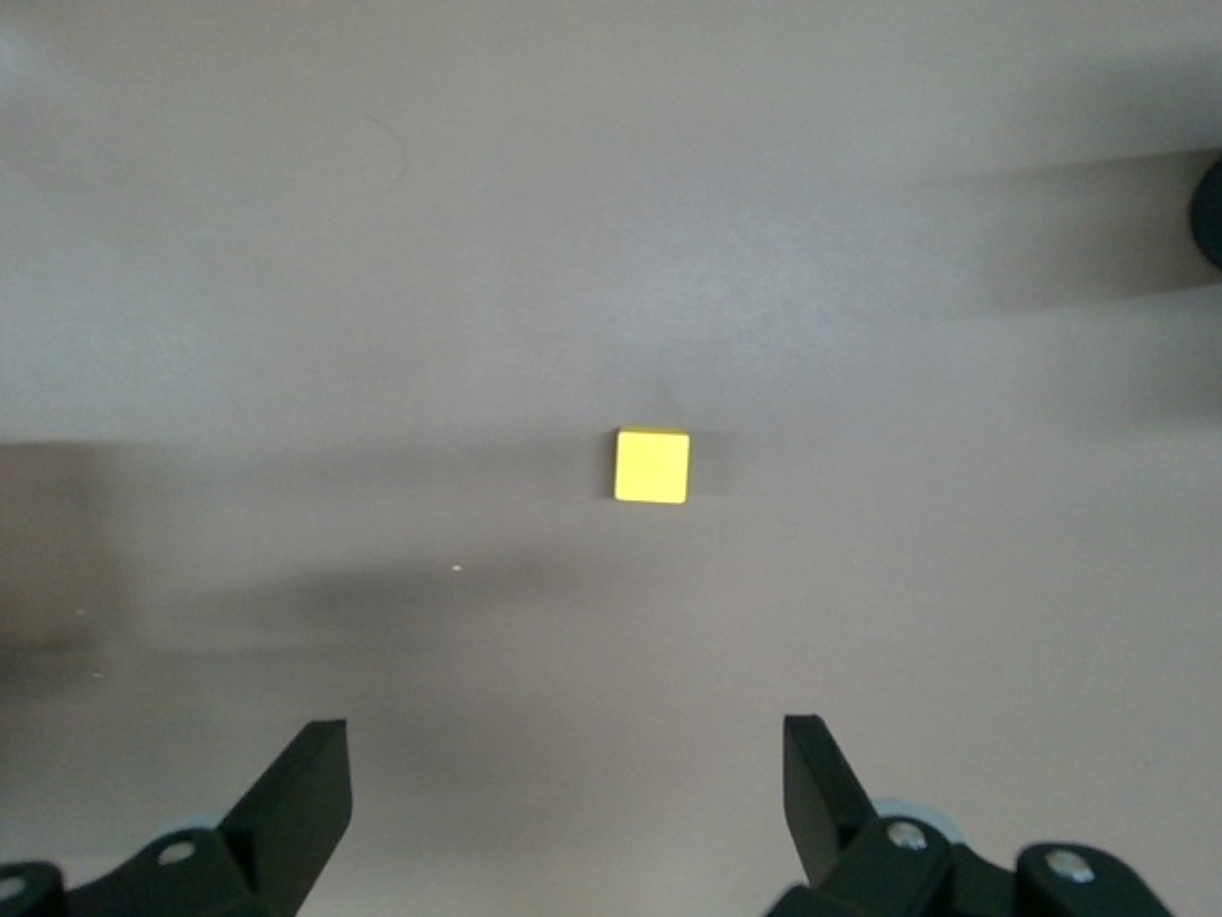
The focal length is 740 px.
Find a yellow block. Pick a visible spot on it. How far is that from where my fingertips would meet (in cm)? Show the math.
Where the fingertips would meet: at (567, 730), depth ≈ 16.4 cm
Yellow block: at (650, 469), depth ≈ 52.1 cm
Forward = object depth - fingertip depth = 52.1 - 16.4 = 35.7 cm
Right of the fingertips ≈ 3.5 cm
Down from the fingertips ≈ -5.4 cm
Straight-line distance = √(forward² + right² + down²) = √(35.7² + 3.5² + (-5.4)²) = 36.3 cm
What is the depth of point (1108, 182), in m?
0.527
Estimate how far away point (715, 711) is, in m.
0.592
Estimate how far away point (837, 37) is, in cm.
52.0
